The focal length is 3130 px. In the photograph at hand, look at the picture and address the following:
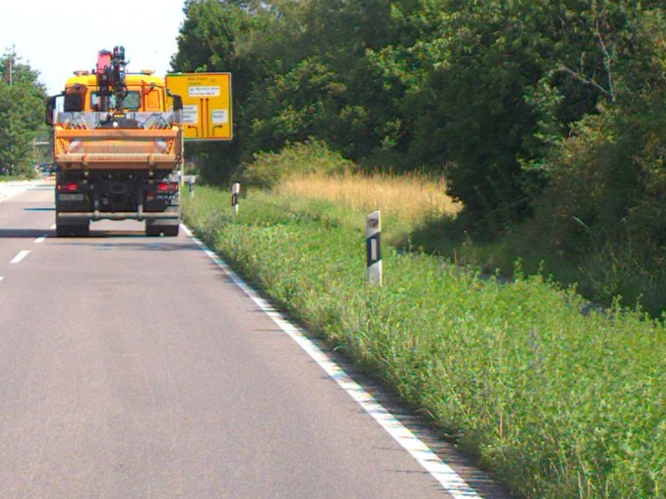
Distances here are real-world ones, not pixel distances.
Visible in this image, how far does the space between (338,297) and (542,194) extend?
78.0 feet

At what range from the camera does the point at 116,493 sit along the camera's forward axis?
14295 mm

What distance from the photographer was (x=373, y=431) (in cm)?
1749

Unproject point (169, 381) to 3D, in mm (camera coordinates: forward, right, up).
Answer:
(21286, -1111, -894)

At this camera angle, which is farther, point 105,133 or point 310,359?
point 105,133

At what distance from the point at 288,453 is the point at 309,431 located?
1.36m

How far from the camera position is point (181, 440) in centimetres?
1705

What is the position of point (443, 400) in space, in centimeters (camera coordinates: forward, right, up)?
(1849, 65, -88)

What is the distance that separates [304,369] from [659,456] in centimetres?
1040

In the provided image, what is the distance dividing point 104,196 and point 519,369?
44824mm

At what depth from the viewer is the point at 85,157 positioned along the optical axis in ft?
198

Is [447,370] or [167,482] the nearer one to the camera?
[167,482]

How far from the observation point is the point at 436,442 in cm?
1678

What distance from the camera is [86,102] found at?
60326mm

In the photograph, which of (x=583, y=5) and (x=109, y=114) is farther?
(x=109, y=114)

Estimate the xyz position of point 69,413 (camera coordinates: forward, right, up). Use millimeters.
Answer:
(18620, -1568, -975)

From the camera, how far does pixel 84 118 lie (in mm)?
60403

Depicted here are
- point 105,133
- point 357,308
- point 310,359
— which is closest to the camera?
point 310,359

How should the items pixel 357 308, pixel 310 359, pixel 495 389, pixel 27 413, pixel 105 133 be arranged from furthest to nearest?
pixel 105 133
pixel 357 308
pixel 310 359
pixel 27 413
pixel 495 389

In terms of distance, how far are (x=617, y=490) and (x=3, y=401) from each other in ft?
24.6

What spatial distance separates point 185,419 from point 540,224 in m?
33.9

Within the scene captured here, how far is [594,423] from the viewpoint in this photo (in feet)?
44.1

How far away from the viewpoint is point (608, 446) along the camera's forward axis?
1297 cm
